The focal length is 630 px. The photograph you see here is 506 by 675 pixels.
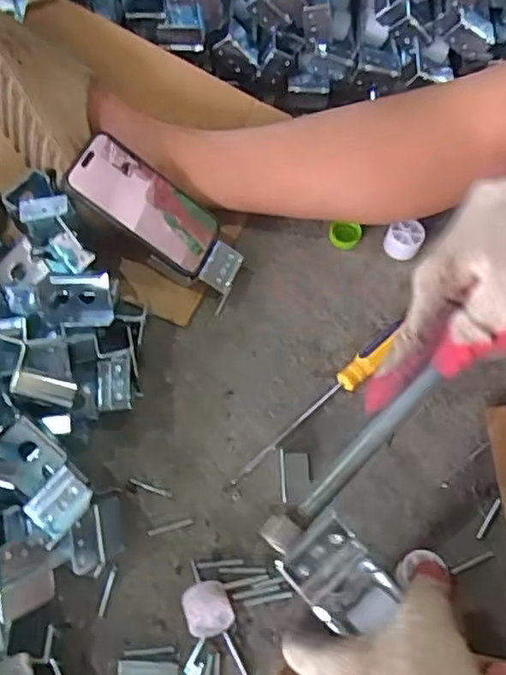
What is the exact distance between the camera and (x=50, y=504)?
0.454 m

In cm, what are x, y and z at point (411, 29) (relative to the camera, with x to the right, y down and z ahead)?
(15.1, -29.8, 60.6)

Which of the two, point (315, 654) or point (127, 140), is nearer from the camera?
point (315, 654)

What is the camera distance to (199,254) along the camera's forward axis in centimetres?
58.3

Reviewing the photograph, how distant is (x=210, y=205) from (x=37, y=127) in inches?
6.98

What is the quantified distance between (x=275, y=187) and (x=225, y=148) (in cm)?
6.0

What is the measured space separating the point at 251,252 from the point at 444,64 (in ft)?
0.930

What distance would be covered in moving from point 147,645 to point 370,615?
213mm

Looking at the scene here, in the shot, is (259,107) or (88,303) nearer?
(88,303)

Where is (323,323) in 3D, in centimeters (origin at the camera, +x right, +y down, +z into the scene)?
(6.5, -1.4, 60.2)

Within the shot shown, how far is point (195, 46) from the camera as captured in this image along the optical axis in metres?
0.640

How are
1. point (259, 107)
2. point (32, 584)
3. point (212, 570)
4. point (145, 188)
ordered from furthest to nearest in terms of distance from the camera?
point (259, 107) > point (145, 188) > point (212, 570) > point (32, 584)

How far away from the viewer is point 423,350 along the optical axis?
378 mm

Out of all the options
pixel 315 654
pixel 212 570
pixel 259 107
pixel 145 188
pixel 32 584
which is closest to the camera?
pixel 315 654

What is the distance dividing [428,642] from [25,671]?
0.894 feet

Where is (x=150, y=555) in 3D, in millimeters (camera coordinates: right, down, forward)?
(-85, 177, 515)

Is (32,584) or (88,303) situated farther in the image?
(88,303)

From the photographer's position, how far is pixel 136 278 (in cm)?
61.6

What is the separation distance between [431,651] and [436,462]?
0.855 ft

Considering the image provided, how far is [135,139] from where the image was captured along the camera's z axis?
591 millimetres

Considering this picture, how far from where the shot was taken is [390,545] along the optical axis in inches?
20.77

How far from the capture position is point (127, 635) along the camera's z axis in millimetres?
493

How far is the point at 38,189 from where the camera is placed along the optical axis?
0.592m
